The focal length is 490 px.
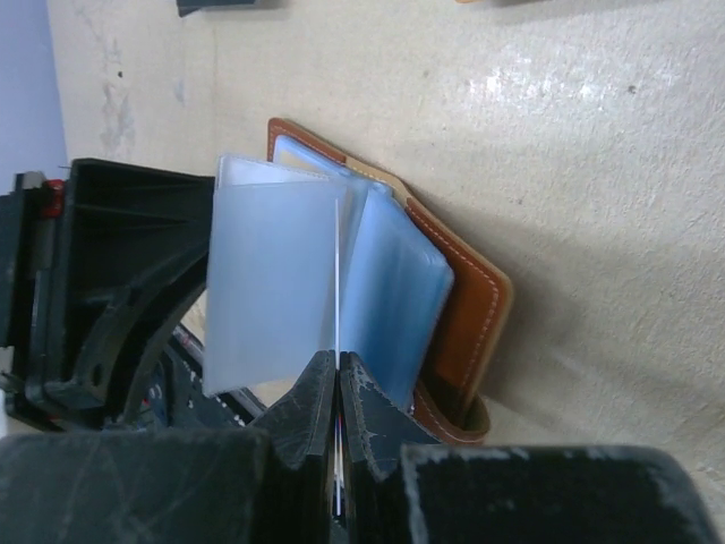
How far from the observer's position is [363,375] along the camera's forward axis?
11.6cm

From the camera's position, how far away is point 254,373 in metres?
0.164

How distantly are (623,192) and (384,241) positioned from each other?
0.068 metres

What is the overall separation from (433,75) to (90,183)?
14.7cm

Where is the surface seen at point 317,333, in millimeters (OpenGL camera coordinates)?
(-15, -21, -167)

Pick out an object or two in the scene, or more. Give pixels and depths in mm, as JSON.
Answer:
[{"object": "holder", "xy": [474, 300], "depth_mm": 145}]

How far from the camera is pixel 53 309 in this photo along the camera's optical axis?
16.9cm

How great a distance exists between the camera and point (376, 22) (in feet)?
0.602

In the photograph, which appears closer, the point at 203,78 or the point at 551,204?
the point at 551,204

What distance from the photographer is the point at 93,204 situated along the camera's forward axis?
20.2 centimetres

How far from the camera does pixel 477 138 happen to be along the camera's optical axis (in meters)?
0.162

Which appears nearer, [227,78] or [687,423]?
[687,423]

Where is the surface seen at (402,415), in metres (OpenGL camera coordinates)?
(0.007, -0.027, -0.091)

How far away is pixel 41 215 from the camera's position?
0.636ft

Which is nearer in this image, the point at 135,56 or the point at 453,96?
the point at 453,96

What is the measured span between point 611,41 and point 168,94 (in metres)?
0.291

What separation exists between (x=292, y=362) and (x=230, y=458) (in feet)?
0.449

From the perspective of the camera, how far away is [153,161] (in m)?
0.376
